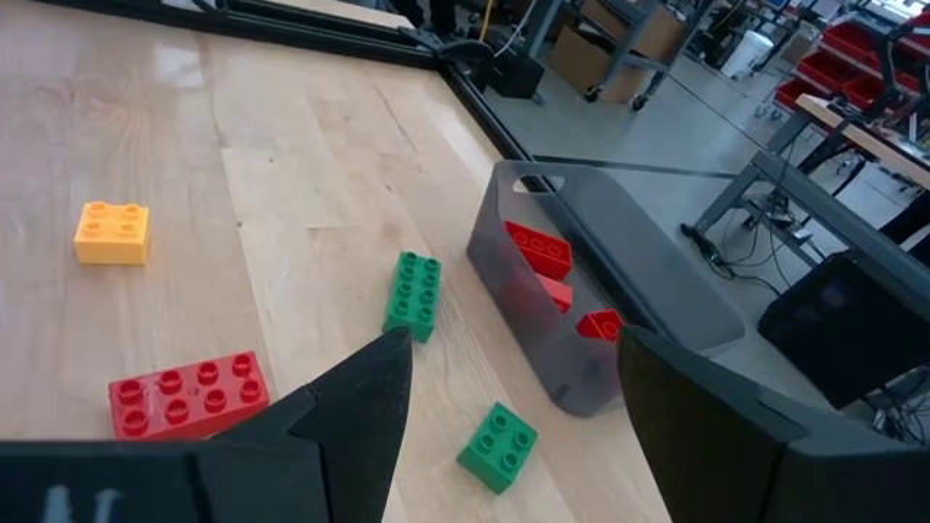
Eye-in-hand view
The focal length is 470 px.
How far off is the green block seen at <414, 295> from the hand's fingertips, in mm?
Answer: 215 millimeters
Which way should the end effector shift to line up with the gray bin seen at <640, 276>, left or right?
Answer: right
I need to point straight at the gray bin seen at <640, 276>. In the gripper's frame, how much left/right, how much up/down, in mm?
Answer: right: 137 millimeters, down: 97 millimeters
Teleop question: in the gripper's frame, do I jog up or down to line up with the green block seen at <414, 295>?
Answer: down
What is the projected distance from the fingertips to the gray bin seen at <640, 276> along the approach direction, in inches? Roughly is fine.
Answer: 11 inches
